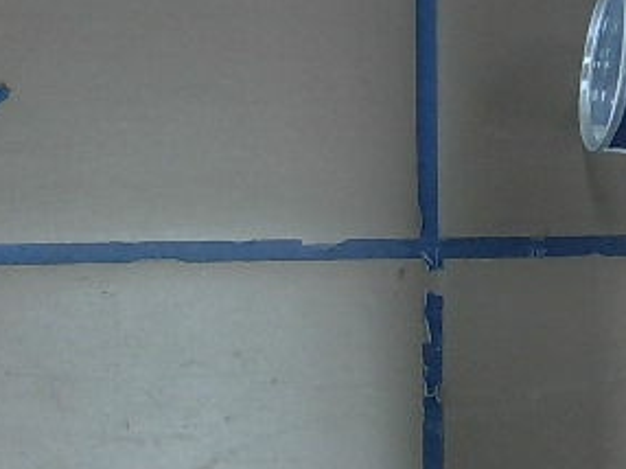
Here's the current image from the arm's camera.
depth to the surface at (552, 448): 50 centimeters
estimated depth of the surface at (38, 169): 50 centimeters
the surface at (281, 386) depth from viewpoint: 50 centimeters
estimated depth of the surface at (95, 36): 49 centimeters
sensor-to-surface at (12, 360) distance: 50 centimeters
